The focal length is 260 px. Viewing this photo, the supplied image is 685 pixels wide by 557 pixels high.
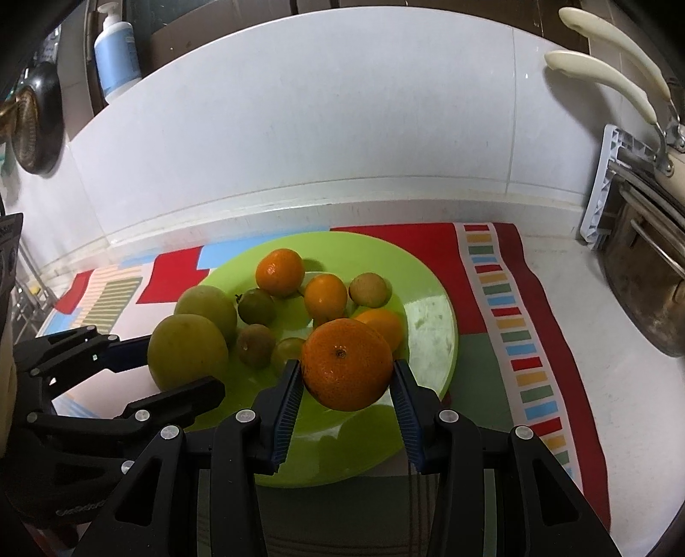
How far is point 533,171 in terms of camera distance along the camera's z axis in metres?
0.219

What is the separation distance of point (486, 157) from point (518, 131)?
0.050 metres

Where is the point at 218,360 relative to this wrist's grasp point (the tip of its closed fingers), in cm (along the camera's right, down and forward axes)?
(-7.2, 0.1, 0.2)

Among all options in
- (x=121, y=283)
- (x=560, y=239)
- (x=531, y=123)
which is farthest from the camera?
(x=121, y=283)

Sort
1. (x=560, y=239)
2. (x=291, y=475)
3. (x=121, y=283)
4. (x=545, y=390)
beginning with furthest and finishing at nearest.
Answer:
(x=121, y=283), (x=560, y=239), (x=545, y=390), (x=291, y=475)

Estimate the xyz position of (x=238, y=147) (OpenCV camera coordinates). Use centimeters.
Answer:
(-11.2, -15.2, 22.7)

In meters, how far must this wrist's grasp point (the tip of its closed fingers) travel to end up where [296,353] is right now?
0.036

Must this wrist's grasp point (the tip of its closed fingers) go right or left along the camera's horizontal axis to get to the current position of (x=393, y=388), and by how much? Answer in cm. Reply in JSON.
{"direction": "right", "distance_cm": 1.9}

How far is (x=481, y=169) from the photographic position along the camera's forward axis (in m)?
0.231

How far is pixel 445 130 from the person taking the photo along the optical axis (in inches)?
8.17

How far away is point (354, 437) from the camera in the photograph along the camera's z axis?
0.122m

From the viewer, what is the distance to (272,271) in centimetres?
19.5

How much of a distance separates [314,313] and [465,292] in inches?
4.89

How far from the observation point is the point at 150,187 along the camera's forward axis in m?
0.250

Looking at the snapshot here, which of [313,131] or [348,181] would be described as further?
[348,181]

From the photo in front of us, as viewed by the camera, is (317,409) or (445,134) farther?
(445,134)

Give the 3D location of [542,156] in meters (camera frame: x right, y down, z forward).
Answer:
(0.220, -0.154, 0.204)

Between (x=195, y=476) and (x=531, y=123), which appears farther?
(x=531, y=123)

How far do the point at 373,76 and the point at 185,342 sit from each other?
0.834ft

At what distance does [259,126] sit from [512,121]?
0.258m

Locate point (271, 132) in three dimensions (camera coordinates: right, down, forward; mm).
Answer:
(-74, -159, 218)

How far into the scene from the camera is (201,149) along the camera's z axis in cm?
22.4

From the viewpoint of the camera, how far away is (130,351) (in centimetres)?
11.6

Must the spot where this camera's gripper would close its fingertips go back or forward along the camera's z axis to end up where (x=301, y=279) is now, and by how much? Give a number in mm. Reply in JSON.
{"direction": "forward", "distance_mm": 75}

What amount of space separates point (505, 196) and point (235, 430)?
1.020 feet

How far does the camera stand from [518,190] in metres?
0.238

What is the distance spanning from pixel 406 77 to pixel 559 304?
24.8 cm
